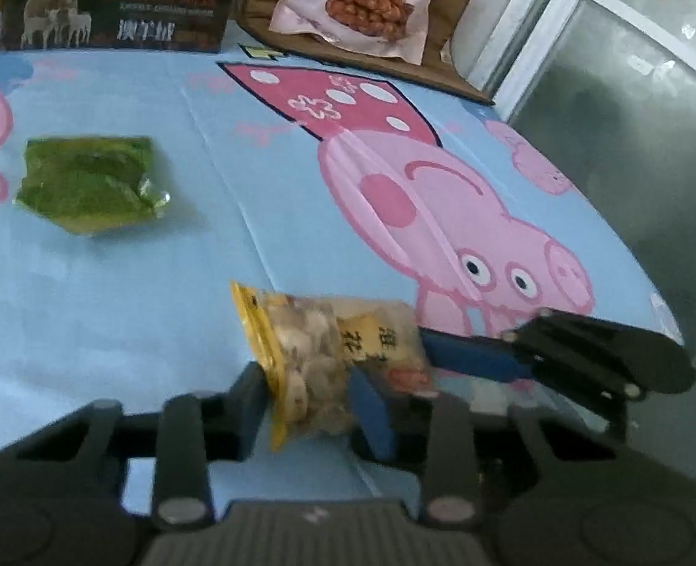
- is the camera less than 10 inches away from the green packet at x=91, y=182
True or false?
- true
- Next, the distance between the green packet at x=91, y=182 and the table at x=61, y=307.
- 2.4 inches
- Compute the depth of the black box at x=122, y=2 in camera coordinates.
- 10.8 inches
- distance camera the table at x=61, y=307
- 5.7 inches
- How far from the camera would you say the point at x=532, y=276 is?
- 11.9 inches
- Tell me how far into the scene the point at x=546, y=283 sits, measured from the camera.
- 12.0 inches
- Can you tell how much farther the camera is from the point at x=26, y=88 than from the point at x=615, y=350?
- 1.6 inches
